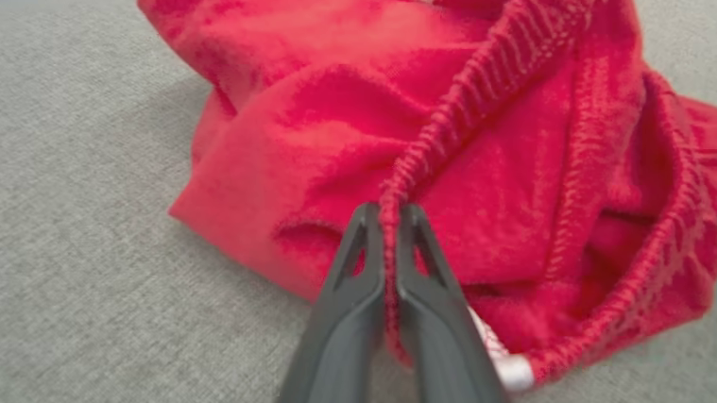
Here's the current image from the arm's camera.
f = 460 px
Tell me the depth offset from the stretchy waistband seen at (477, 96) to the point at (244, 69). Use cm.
2.6 centimeters
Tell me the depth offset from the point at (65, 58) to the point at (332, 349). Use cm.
-14.5 centimeters
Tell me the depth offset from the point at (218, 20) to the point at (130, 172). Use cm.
2.9 centimeters
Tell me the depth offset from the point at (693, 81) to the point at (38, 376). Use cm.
-14.4 centimeters
